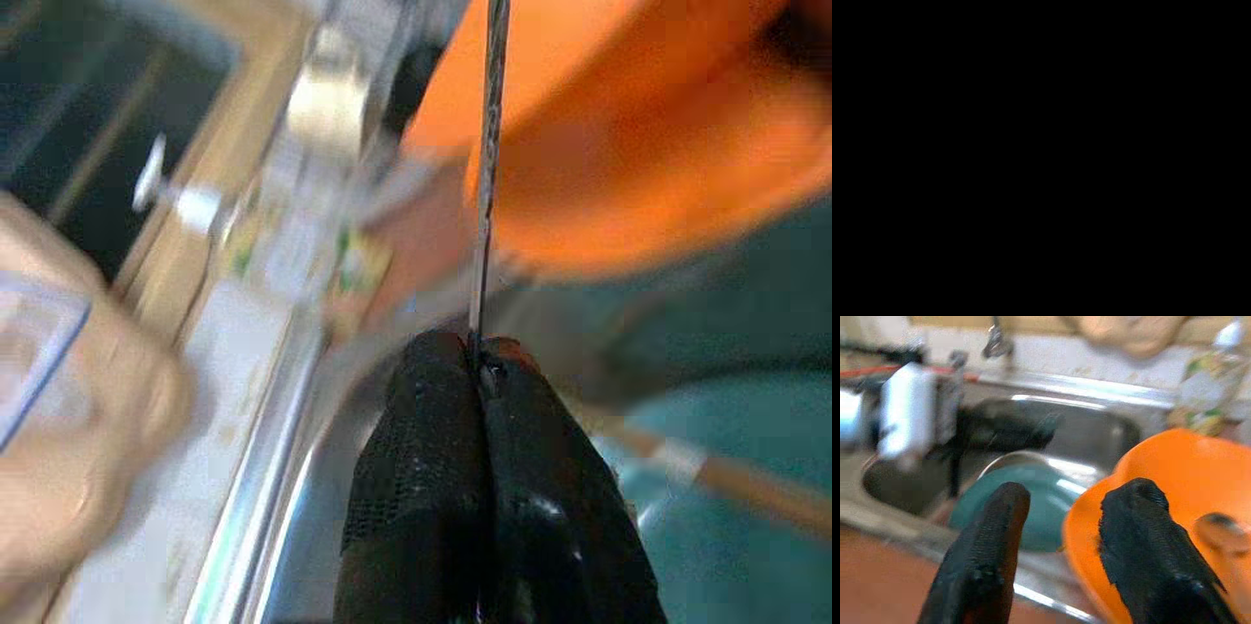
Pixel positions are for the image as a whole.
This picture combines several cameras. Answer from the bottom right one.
Q1. Based on this photo, what's the distance between the spot at 1077,398 and the spot at 845,396 in mm? Tell me briefly.
A1. Around 441 millimetres, point to point.

Q2. Based on this photo, what's the distance between the spot at 1140,357 and the spot at 1053,454 in mm? Tell me briefly.
A2. Around 263 millimetres, point to point.

Q3. Based on this photo, what's the distance between the spot at 1106,354 and the spot at 1010,363 in mm? Tell me briefly.
A3. Around 236 millimetres, point to point.

